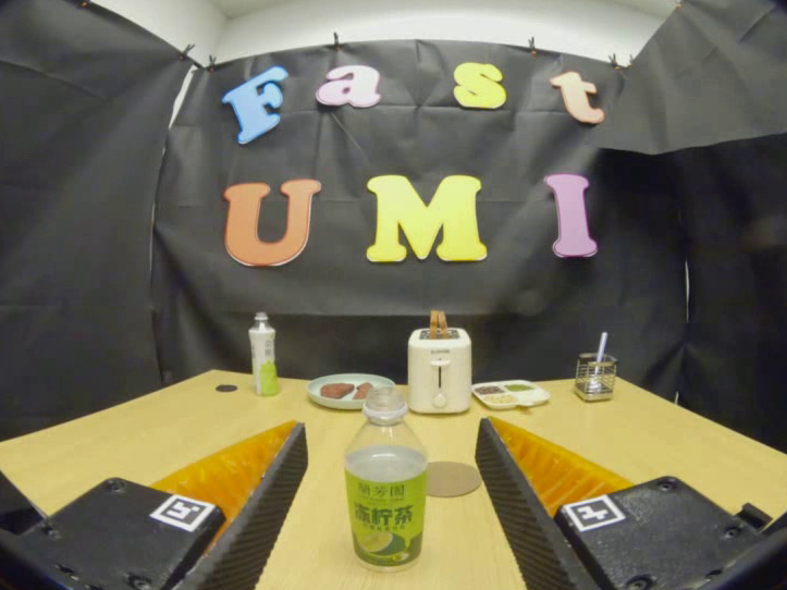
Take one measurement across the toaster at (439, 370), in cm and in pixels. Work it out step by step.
Physical size ≈ 11.9 cm
Edge pixels: (408, 370), (471, 370)
Apparent size = 471 - 408 = 63 px
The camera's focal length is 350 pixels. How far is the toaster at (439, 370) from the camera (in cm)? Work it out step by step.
Distance from the camera = focal length * physical size / apparent size = 350 * 11.9 / 63 = 66.1 cm
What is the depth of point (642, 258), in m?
0.93
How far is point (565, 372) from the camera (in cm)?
92.0
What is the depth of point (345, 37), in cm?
102.7
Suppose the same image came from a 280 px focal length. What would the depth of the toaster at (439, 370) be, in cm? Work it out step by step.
Distance from the camera = focal length * physical size / apparent size = 280 * 11.9 / 63 = 52.9 cm
